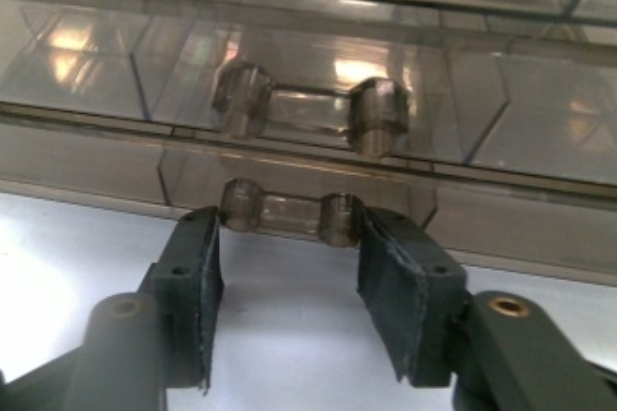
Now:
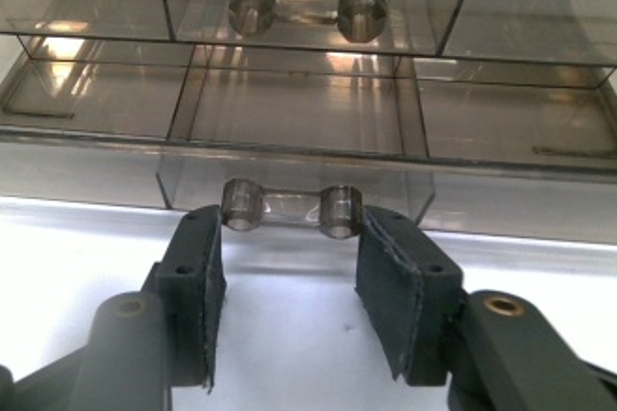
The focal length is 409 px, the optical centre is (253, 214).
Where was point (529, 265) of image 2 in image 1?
out of view
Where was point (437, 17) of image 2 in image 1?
[469, 126]
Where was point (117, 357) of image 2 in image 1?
on the gripper
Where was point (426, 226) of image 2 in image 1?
hidden
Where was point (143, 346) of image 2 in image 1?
on the gripper
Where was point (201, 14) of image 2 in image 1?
[182, 97]
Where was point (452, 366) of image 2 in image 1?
on the gripper
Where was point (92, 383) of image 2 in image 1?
on the gripper
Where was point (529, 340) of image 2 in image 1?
on the gripper
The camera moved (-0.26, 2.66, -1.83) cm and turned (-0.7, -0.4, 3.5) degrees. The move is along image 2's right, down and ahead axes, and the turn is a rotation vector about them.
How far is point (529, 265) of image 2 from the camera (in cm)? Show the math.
Match in image 1: out of view, so can't triangulate
Estimated depth ≈ 10.9 cm
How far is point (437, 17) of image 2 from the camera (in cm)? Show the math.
Match in image 1: (469, 126)
Lens distortion: small
Without the rotation = (469, 126) rotated by (0.7, 0.4, -3.5) degrees = (467, 107)
Shift in y = 107 − 17 = 90 px
Pixels from centre = 107 − 214 = -107 px
Depth = (focal length × move down − pixels from centre × move ahead) ÷ shift = (409 × 2.66 − (-107) × (-1.83)) ÷ 90 = (1087.94 − 195.81) ÷ 90 = 892.13 ÷ 90 = 9.9 cm
